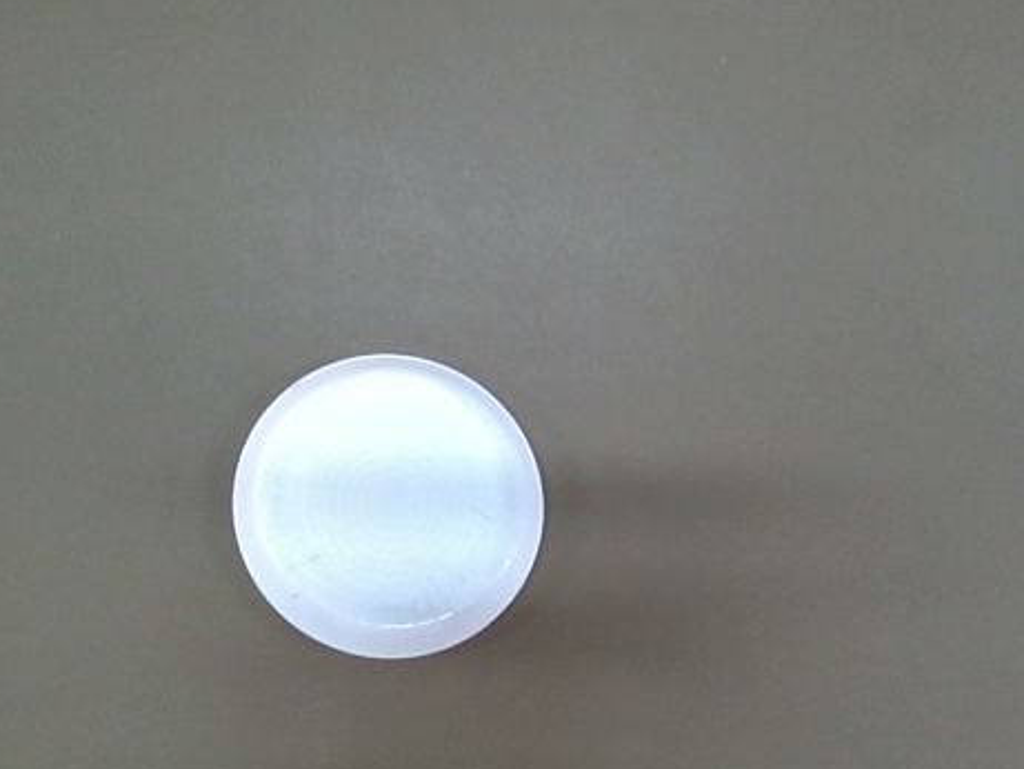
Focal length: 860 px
Does the white plate measure wider than 3 inches across? (Y/N)
Answer: Y
